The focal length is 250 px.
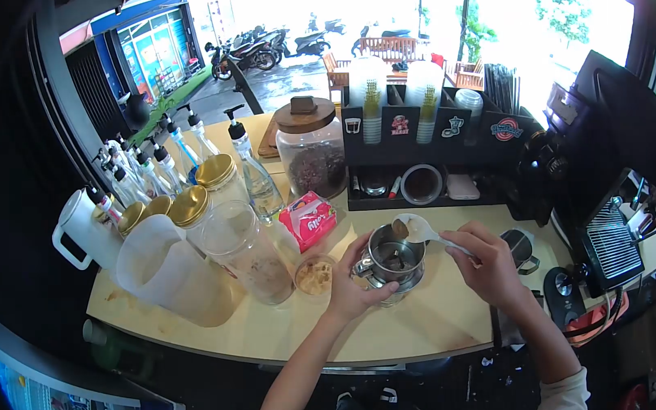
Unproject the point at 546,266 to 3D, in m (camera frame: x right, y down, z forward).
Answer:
(0.504, 0.133, 0.400)

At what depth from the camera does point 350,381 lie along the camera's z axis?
41.44 inches

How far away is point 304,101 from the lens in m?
0.466

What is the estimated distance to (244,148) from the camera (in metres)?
0.441

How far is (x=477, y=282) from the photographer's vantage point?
0.816 feet

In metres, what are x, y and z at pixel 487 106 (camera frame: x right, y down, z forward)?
(0.332, -0.220, 0.423)

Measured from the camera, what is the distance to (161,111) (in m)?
3.939

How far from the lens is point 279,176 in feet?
2.231

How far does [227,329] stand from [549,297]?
0.677 meters

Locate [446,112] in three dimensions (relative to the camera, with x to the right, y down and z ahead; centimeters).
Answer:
(21.3, -17.5, 40.2)

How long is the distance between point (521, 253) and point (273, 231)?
1.764 ft

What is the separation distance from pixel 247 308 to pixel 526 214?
2.200 ft

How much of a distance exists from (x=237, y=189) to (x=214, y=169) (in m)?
0.149

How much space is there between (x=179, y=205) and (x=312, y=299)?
311mm

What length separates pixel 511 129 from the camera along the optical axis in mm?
402

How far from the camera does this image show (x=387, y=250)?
1.161 feet

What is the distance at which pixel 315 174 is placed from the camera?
0.564m
